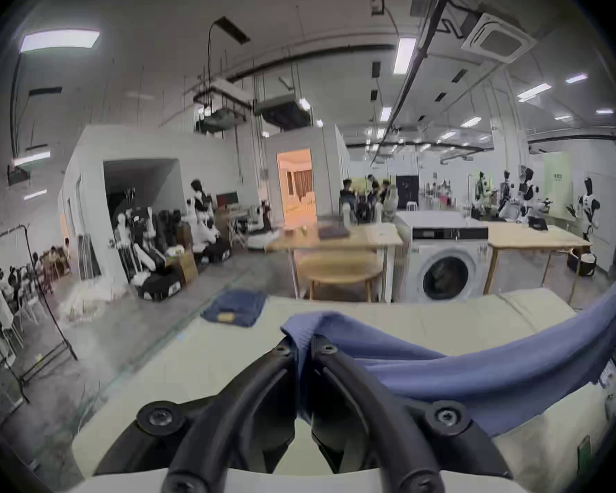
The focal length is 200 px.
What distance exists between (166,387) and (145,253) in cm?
233.0

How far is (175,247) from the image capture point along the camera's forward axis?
2576 mm

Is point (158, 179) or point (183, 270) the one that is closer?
point (183, 270)

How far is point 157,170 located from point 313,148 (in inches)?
176.43

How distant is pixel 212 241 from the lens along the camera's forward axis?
3290 millimetres

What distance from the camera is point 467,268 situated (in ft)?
3.423

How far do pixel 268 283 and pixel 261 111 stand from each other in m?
4.325

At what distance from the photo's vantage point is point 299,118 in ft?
15.708

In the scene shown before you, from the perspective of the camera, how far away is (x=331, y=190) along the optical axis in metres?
5.874

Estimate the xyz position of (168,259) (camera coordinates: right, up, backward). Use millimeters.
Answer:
(-1945, -174, -2303)

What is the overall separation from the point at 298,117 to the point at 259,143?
156.2 cm

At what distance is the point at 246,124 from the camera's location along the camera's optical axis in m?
5.064

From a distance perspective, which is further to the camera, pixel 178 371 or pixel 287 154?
pixel 287 154

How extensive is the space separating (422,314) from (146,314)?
2734 mm

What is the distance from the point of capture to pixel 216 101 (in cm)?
381.9

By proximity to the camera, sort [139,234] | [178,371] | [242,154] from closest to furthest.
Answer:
[178,371] < [139,234] < [242,154]

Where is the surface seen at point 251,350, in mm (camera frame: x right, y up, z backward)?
(-197, -366, -613)

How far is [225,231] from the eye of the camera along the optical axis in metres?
4.254

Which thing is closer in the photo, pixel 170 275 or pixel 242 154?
pixel 170 275

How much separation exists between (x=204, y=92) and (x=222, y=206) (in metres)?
2.878

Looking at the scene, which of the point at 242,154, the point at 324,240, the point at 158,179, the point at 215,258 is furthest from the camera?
the point at 242,154

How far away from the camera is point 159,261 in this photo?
6.874 feet

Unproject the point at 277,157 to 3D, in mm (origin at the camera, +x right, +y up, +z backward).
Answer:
(-963, 2877, -5922)
